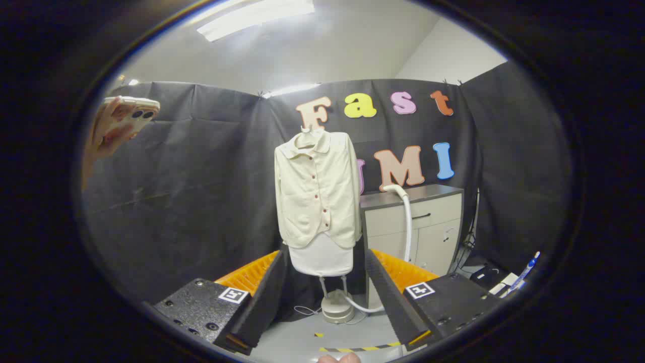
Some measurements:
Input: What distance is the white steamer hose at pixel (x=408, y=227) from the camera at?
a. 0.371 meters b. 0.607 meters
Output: b.
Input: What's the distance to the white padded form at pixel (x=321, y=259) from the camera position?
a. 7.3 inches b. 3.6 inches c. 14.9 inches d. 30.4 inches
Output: d.
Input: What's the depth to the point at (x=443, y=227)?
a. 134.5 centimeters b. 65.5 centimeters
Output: b.
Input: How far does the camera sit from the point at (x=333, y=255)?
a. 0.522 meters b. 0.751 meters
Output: b.
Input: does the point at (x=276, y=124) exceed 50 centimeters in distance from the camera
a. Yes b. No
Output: a.
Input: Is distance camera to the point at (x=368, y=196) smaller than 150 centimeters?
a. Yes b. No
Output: a.
